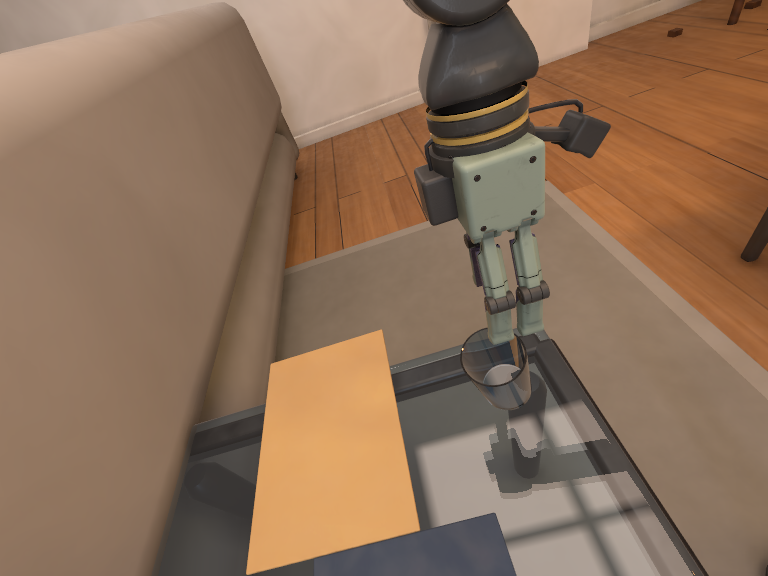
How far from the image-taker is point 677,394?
738 millimetres

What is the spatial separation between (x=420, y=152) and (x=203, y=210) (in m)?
1.480

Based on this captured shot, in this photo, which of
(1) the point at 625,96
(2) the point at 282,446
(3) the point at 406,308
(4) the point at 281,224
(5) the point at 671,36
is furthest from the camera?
(5) the point at 671,36

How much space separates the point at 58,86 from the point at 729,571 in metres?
1.270

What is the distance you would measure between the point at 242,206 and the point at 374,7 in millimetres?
1989

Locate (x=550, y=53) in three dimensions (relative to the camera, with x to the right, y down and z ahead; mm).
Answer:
(1128, -1588, 2315)

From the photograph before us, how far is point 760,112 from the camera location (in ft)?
4.394

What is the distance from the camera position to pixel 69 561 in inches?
12.84

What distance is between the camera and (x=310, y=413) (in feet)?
1.607

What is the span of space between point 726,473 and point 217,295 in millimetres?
1029

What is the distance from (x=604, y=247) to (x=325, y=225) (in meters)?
1.180

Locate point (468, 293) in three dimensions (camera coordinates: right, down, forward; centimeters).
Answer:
(27.3, 1.8, 110.4)

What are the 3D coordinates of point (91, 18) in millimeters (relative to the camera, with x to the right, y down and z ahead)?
(-1720, -1585, 2010)

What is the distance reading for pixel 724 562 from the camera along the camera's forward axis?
55.5 cm

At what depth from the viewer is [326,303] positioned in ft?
4.161

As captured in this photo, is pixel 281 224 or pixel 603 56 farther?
pixel 603 56

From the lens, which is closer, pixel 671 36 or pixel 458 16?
pixel 458 16

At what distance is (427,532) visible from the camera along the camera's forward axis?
1.158 ft

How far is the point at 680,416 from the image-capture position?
2.326 feet

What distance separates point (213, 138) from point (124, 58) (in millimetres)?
259

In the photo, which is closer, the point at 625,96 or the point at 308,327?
the point at 308,327

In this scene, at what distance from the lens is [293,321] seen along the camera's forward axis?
1.252 meters

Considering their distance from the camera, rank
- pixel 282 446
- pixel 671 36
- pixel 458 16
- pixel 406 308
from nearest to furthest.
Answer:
pixel 458 16 → pixel 282 446 → pixel 406 308 → pixel 671 36
